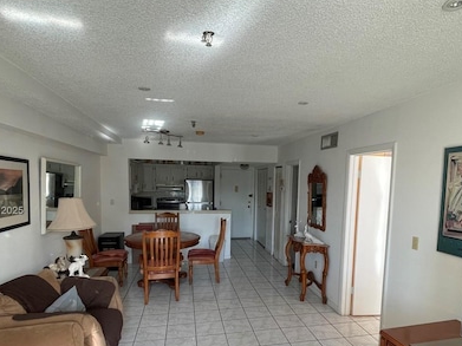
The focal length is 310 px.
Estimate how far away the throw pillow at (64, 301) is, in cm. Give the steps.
Edge pixels: (45, 310), (86, 310)
Physical span ~ 32.4 cm
Span in the image = 86 - 45 = 41 px
Depth = focal length * physical span / span in the image = 310 * 32.4 / 41 = 245.0 cm
